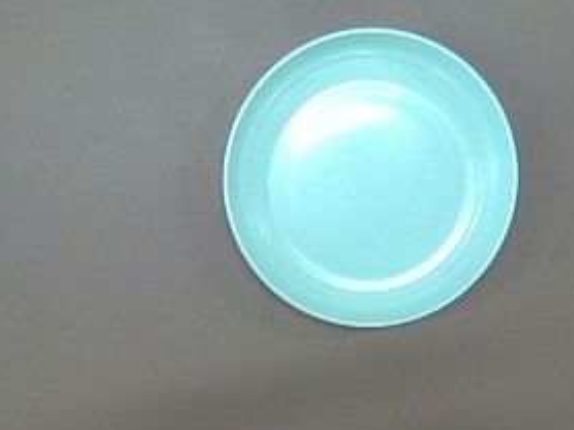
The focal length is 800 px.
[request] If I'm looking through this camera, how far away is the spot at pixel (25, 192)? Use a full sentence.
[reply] Relative to the camera, the spot at pixel (25, 192) sits at a depth of 56.4 centimetres.
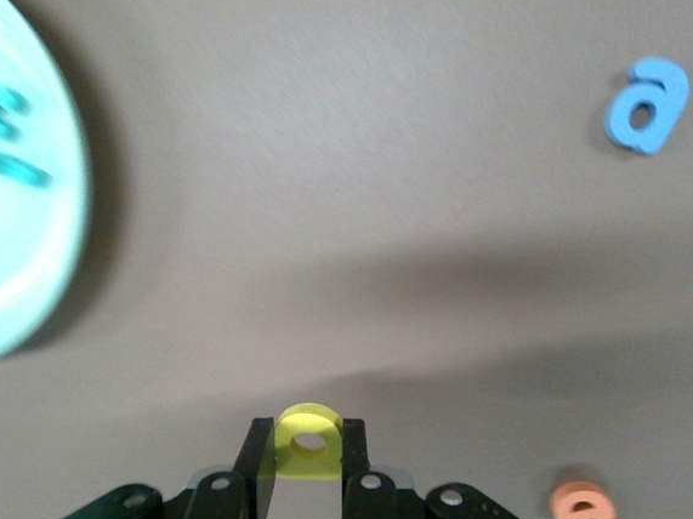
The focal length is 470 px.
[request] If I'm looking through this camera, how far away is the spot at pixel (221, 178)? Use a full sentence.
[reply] Relative to the camera, the spot at pixel (221, 178) sits at a depth of 21.7 centimetres.
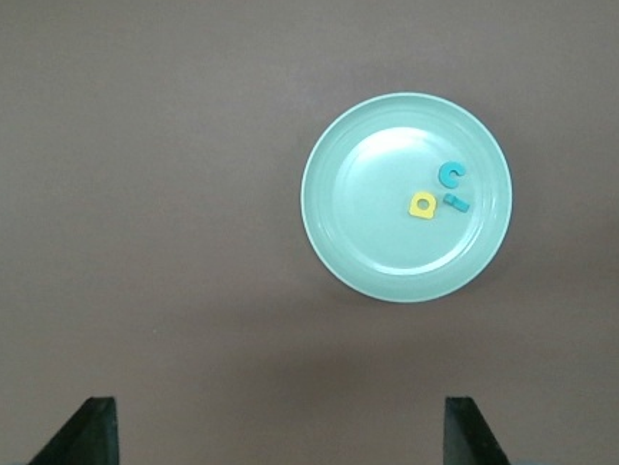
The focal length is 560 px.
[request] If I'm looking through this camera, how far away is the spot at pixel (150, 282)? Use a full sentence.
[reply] Relative to the camera, the spot at pixel (150, 282) sits at a depth of 56.6 centimetres.
